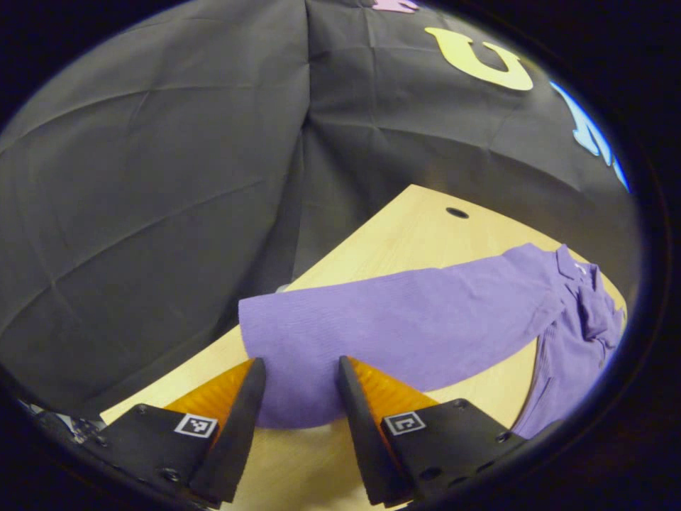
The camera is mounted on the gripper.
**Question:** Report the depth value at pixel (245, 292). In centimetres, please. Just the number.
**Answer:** 76.7

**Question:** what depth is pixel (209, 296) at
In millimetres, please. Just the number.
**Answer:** 620

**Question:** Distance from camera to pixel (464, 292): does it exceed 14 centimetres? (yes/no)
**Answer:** yes

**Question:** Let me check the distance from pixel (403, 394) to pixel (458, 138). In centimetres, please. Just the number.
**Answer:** 69.8

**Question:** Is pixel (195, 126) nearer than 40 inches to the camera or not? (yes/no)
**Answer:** yes

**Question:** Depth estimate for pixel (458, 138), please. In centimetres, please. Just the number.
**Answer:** 51.0

